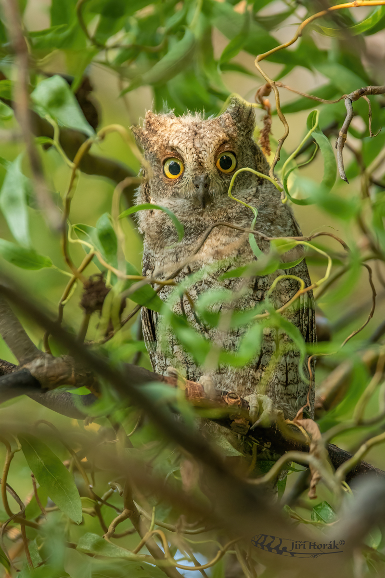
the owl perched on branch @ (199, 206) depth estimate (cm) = 48
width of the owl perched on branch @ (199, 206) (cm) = 10
